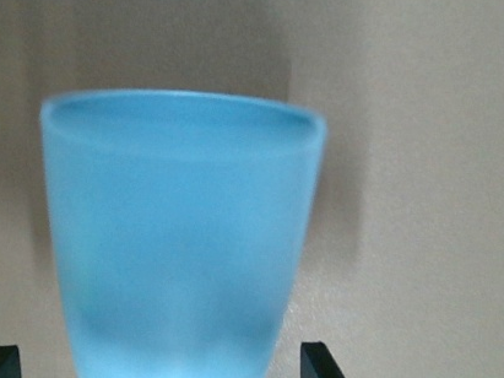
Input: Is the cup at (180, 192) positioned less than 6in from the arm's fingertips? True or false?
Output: True.
